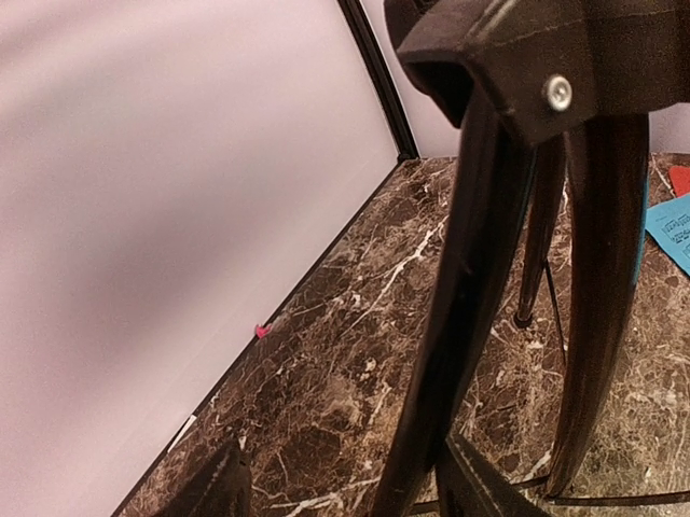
- Estimate how far from the lens the surface at x=326, y=112 is.
- 58.7cm
- Between the surface at x=272, y=82 and the surface at x=326, y=112, how far is it?
- 12.0cm
- Report the depth value at the surface at x=136, y=70.
- 34.5cm
- What's the range from the camera to the surface at x=163, y=204?
- 39.1cm
- How far is the surface at x=271, y=125 from me, looking through this camera?
- 50.2cm
